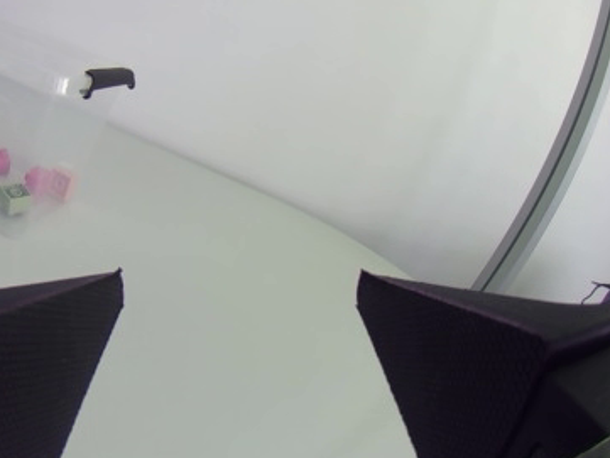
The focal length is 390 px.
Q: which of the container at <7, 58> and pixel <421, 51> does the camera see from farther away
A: Farther: pixel <421, 51>
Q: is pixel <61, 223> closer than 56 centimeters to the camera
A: yes
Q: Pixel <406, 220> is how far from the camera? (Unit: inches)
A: About 35.0 inches from the camera.
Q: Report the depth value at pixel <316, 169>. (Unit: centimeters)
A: Somewhere near 81.4 centimeters.
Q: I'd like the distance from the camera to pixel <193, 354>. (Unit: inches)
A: Around 12.6 inches.
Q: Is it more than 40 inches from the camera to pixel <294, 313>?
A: no
